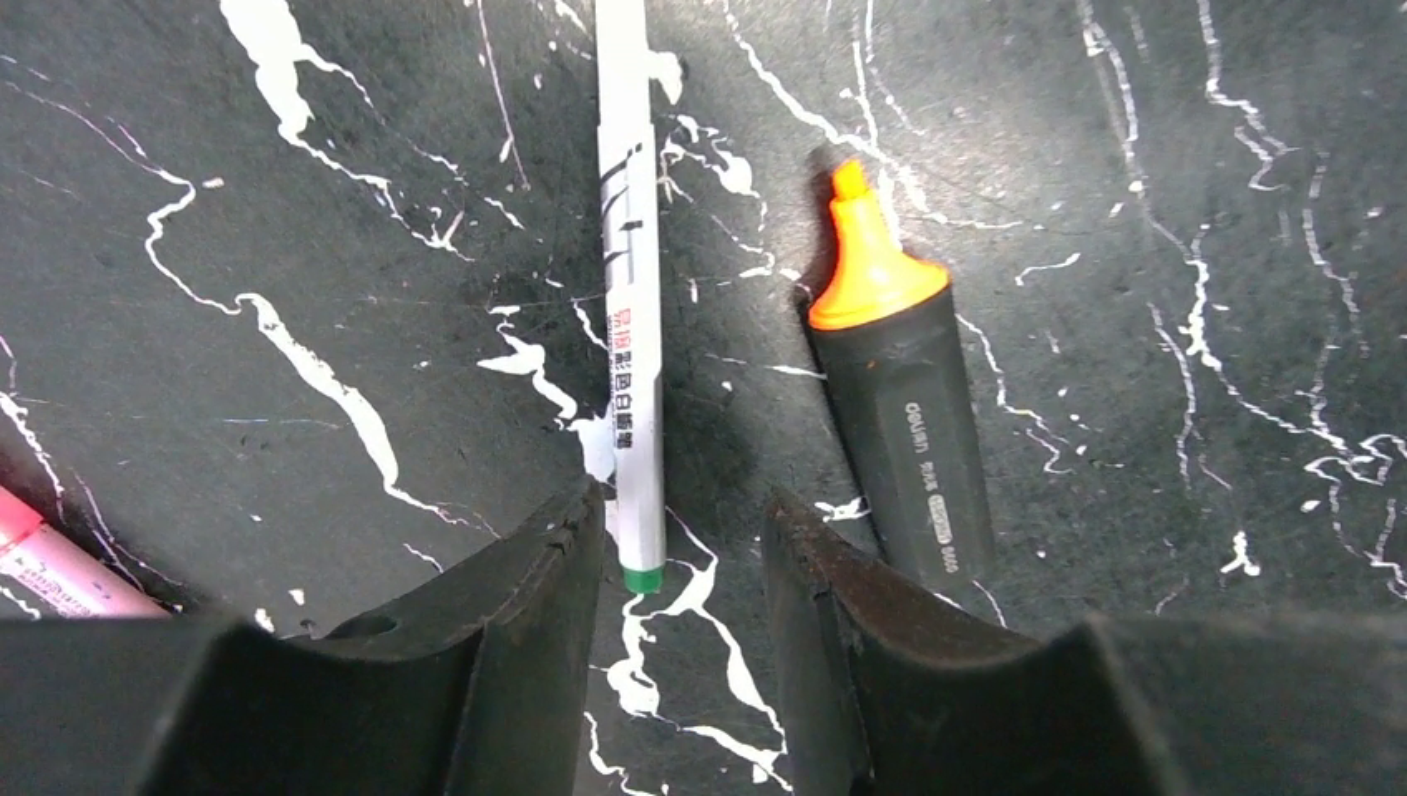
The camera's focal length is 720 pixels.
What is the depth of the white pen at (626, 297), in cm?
13.3
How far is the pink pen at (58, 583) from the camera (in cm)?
14.2
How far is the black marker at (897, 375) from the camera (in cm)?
13.8
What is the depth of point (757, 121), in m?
0.132
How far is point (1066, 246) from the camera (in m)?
0.145
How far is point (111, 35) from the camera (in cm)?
12.0
